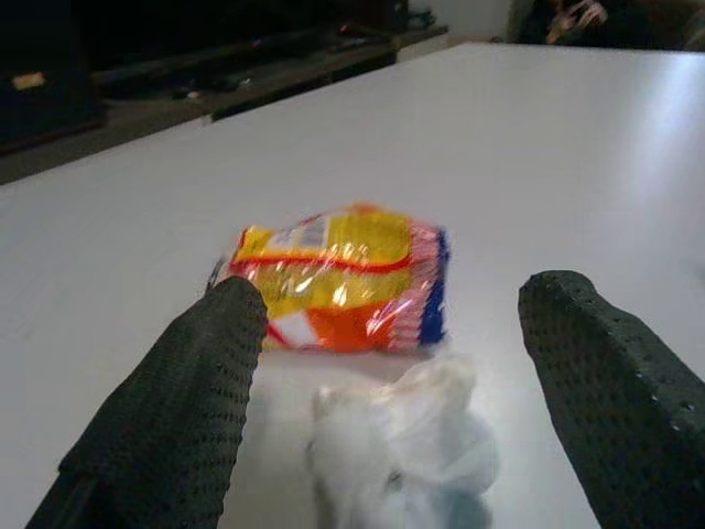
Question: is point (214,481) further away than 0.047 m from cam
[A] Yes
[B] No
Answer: [A] Yes

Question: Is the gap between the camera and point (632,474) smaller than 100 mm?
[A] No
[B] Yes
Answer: [B] Yes

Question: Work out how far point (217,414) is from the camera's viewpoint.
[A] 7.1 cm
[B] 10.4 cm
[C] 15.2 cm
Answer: [A] 7.1 cm

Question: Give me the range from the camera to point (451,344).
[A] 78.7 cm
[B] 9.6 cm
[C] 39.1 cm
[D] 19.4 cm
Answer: [D] 19.4 cm

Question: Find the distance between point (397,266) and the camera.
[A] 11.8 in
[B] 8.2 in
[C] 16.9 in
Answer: [B] 8.2 in

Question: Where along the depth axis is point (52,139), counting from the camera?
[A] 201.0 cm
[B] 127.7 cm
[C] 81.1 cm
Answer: [C] 81.1 cm

